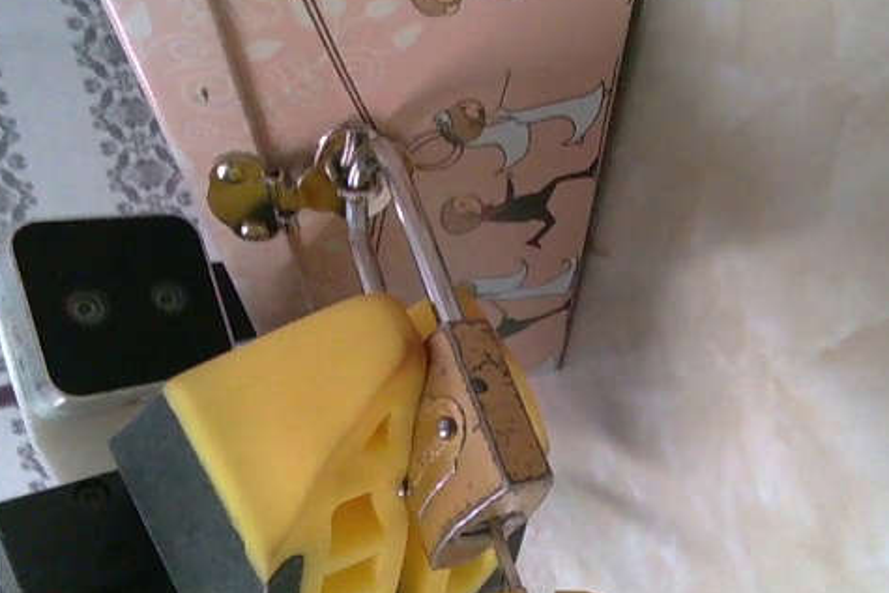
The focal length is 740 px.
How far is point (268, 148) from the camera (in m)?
0.122
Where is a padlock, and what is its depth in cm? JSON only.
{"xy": [478, 477], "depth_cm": 10.2}
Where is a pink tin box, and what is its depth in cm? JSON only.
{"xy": [448, 23], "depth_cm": 11.8}
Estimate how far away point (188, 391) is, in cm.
10.4
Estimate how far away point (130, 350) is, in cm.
16.6
